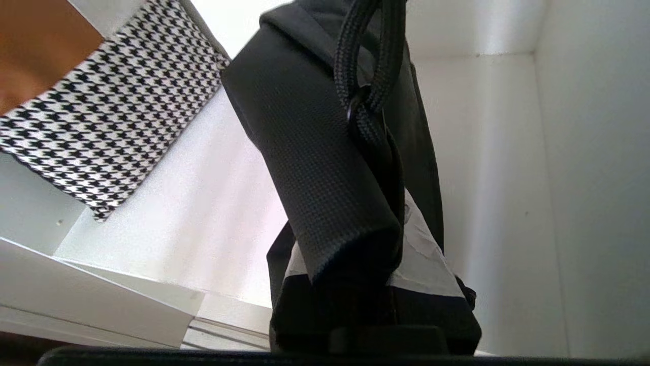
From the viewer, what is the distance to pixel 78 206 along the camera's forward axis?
620mm

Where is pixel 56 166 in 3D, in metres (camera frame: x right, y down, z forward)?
(-0.424, -0.029, 0.505)

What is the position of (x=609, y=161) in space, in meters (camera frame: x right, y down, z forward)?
(0.248, -0.021, 0.284)

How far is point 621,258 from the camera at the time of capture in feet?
0.847

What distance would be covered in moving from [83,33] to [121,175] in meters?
0.230

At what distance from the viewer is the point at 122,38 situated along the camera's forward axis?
52.2 cm

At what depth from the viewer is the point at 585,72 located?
346 millimetres

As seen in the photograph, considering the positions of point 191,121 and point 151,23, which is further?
point 191,121

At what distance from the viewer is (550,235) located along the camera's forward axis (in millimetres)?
405

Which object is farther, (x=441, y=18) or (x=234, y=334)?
(x=234, y=334)

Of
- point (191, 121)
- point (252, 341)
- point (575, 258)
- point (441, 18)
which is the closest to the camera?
point (575, 258)

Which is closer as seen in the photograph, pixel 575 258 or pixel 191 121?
pixel 575 258

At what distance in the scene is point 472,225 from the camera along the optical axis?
0.434m

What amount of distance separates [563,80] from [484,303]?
296mm

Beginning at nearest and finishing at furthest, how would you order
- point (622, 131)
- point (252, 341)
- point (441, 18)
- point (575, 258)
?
point (622, 131)
point (575, 258)
point (441, 18)
point (252, 341)

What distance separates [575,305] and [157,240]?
0.581 meters

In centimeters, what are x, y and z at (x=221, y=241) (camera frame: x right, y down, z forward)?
(-16.7, 8.9, 51.5)

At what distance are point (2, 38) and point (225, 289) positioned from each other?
0.429m

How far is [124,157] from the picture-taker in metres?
0.575

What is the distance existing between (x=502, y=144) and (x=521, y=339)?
27.4cm

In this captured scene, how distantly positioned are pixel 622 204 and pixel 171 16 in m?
0.716

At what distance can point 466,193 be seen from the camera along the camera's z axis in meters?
0.462

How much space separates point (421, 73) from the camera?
610mm
